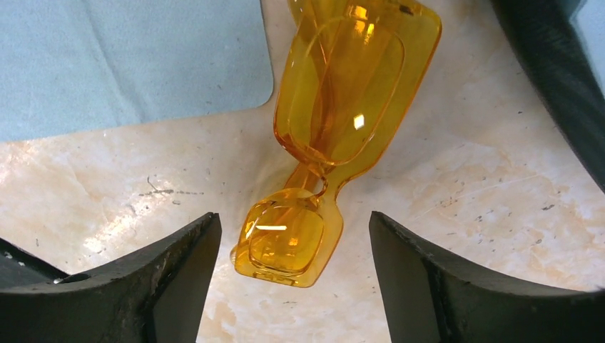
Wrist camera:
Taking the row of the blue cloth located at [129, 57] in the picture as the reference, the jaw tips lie below it.
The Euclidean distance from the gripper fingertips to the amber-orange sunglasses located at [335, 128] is 5 centimetres.
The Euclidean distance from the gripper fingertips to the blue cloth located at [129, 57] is 10 centimetres.
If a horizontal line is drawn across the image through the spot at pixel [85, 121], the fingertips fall below it.
